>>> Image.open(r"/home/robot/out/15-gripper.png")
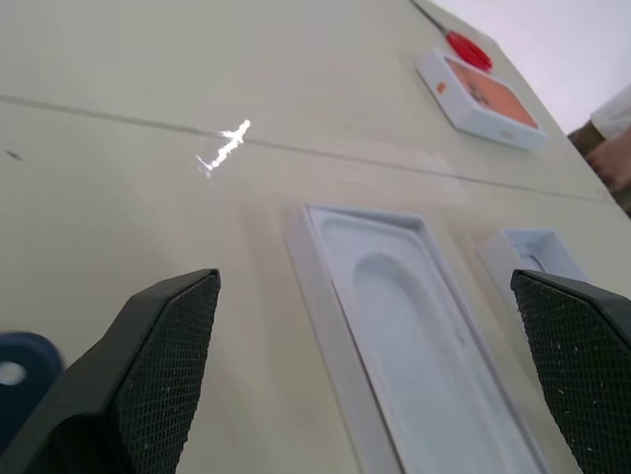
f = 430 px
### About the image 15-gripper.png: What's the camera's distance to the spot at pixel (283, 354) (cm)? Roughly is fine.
Roughly 18 cm from the viewpoint.

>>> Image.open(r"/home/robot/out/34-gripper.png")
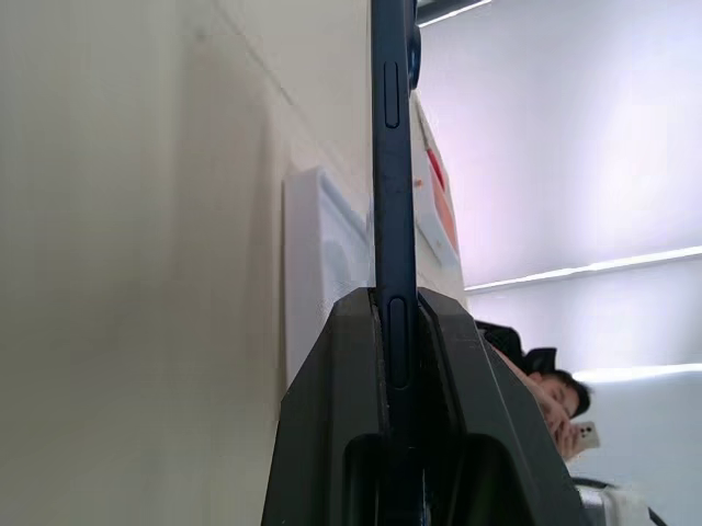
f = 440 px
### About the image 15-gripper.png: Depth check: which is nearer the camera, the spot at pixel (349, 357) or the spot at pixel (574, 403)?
The spot at pixel (574, 403) is closest.

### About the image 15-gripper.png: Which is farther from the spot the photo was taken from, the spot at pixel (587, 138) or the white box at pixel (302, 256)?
My answer is the spot at pixel (587, 138).

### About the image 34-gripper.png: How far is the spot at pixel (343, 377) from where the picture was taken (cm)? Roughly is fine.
Depth: 6 cm.

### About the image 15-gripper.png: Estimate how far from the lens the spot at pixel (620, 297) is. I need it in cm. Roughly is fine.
It's roughly 8 cm from the lens.

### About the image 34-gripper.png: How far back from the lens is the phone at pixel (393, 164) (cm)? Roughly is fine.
9 cm from the camera.

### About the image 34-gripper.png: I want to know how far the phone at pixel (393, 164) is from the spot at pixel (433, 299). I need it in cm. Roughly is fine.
~3 cm

